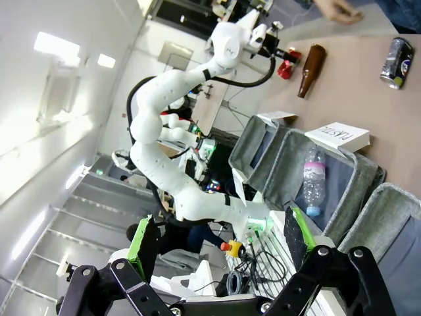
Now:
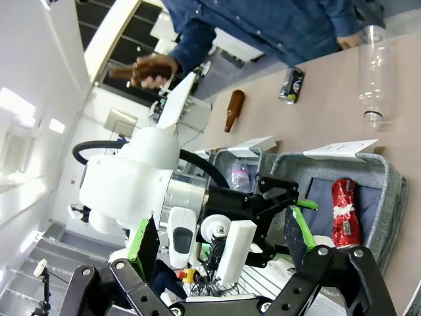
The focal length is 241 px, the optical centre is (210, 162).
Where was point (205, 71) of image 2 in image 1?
[267, 7]
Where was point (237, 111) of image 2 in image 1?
[314, 72]
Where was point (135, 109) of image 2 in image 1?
[190, 42]
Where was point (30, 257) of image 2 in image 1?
[74, 193]
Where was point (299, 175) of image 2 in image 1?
[396, 208]
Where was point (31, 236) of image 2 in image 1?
[77, 172]
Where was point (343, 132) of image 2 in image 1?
out of view
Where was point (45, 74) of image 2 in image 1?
[89, 11]
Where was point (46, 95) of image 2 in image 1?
[92, 33]
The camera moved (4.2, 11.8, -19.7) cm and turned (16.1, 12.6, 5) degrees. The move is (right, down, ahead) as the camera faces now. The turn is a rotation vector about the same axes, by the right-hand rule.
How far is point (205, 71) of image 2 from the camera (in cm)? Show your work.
In image 1: (267, 7)
Lens distortion: too large to triangulate
Depth by eye ≈ 510.2 cm
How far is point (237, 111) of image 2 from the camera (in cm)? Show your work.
In image 1: (314, 72)
Lens distortion: too large to triangulate
Depth by eye ≈ 101.1 cm
